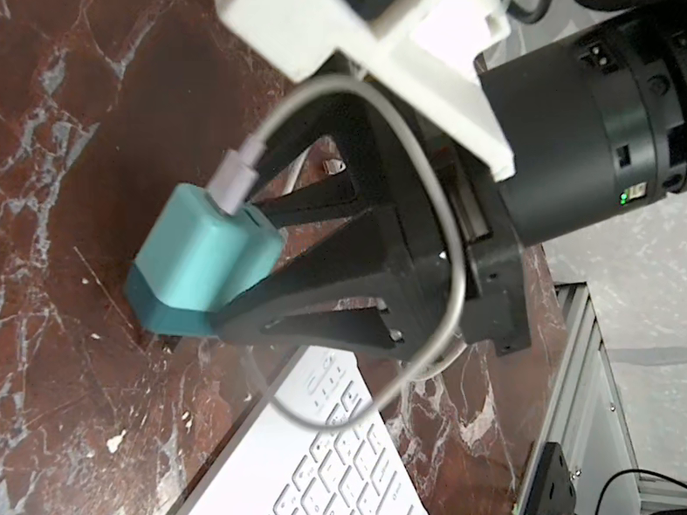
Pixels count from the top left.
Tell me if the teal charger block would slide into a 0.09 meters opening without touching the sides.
yes

